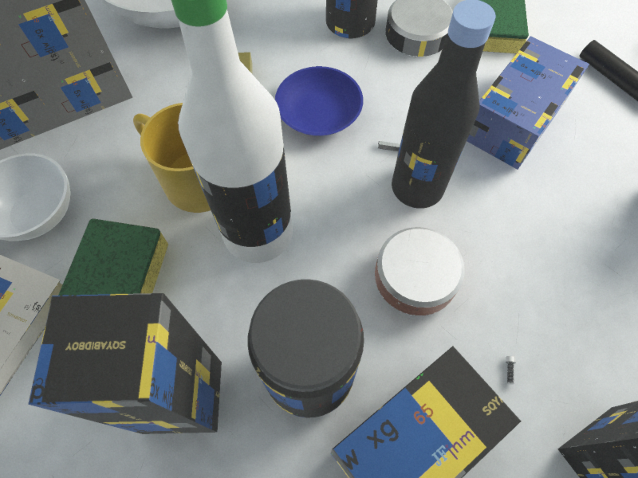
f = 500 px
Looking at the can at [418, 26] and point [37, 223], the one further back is the can at [418, 26].
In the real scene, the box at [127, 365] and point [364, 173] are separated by 36.2 centimeters, point to point.
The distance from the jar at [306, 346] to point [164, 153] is 31.3 centimeters.
